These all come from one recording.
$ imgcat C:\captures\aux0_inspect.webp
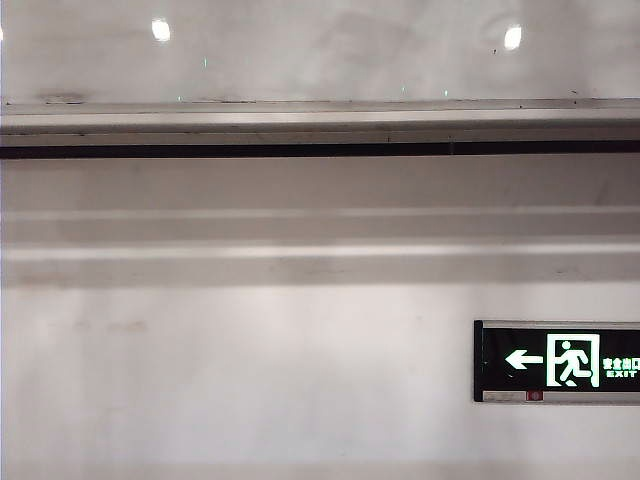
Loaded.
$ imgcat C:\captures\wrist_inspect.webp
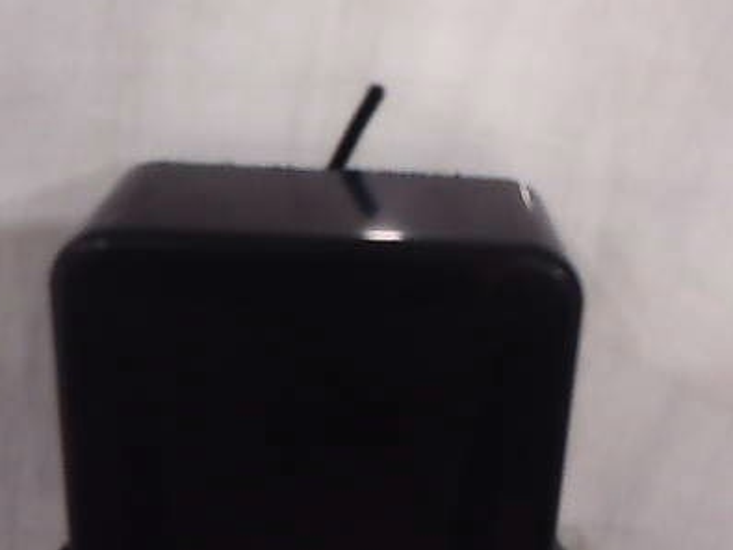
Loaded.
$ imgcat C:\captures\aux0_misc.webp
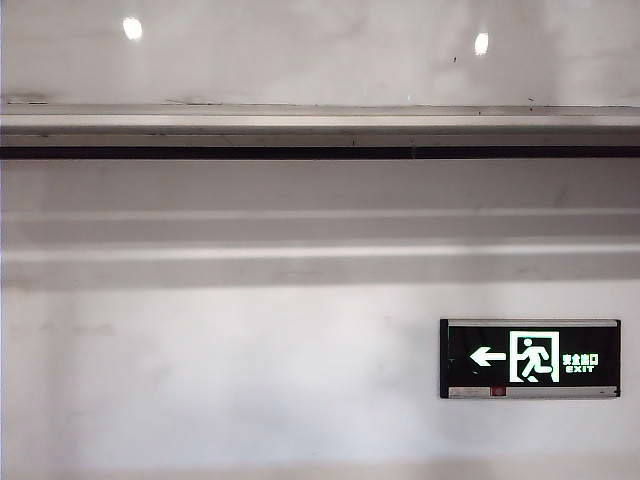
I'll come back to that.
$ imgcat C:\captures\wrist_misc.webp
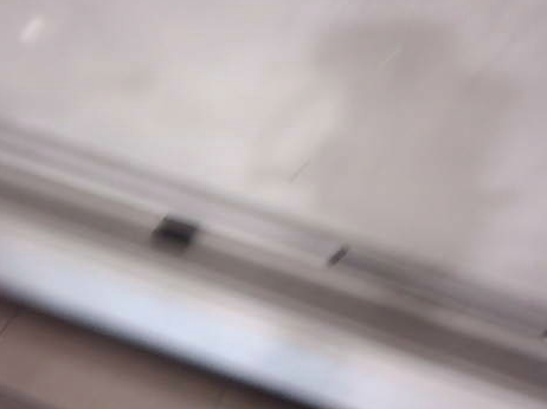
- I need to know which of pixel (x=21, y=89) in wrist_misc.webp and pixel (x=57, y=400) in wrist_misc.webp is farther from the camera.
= pixel (x=57, y=400) in wrist_misc.webp
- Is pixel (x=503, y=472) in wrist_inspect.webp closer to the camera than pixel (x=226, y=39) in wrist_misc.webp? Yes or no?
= Yes
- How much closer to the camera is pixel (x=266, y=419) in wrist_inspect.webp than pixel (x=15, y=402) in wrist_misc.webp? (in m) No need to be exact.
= 1.23
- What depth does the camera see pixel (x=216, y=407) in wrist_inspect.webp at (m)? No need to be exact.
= 0.09
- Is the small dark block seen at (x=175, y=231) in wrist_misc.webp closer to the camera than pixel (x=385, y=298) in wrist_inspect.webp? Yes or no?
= No
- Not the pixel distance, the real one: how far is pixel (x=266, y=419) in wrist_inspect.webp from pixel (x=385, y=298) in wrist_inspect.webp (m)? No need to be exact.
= 0.02
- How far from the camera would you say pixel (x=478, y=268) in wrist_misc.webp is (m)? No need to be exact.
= 0.44
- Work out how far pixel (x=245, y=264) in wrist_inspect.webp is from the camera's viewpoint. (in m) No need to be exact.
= 0.09
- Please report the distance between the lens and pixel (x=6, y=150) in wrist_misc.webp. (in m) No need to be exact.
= 0.52
